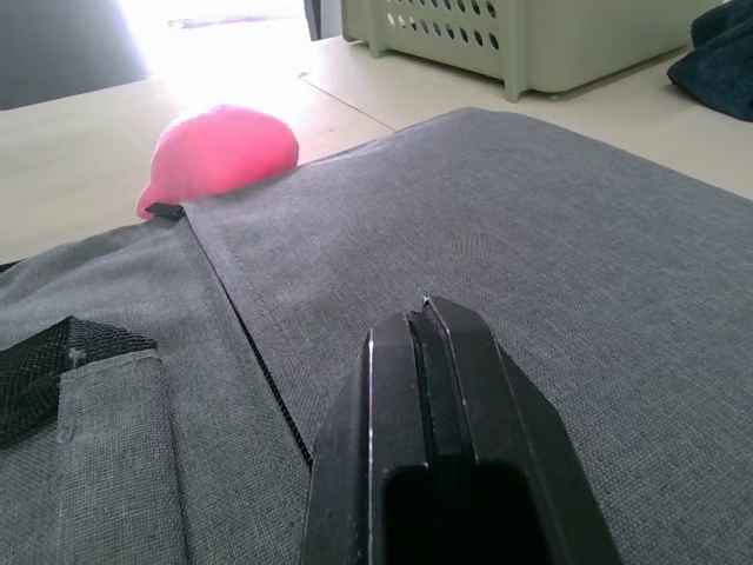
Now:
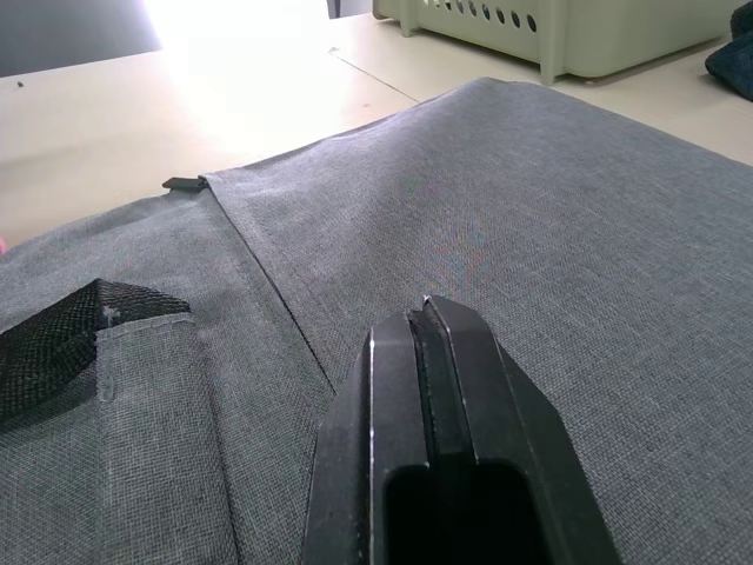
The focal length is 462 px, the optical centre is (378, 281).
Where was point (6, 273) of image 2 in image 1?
out of view
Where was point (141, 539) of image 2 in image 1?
out of view
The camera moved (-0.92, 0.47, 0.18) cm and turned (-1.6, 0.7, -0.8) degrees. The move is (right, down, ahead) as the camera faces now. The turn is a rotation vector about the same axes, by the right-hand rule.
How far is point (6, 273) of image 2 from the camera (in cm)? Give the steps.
Match in image 1: out of view, so can't triangulate
Depth ≈ 18.2 cm
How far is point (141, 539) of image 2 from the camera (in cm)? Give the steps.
Match in image 1: out of view, so can't triangulate
Depth ≈ 8.3 cm
